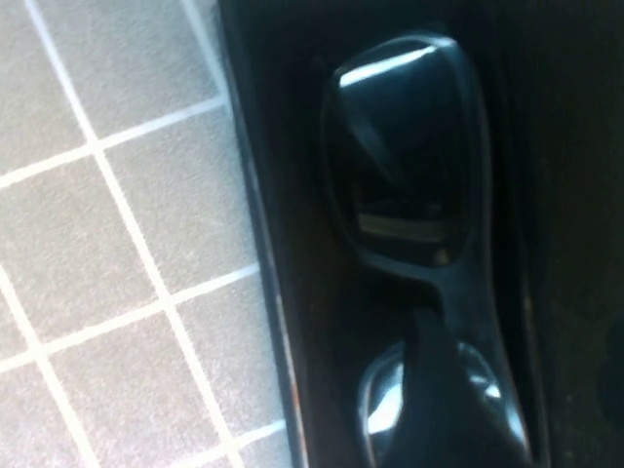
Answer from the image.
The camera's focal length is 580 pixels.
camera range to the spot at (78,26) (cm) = 16.0
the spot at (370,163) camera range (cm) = 16.3
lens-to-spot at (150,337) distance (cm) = 17.2
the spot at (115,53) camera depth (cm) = 16.2
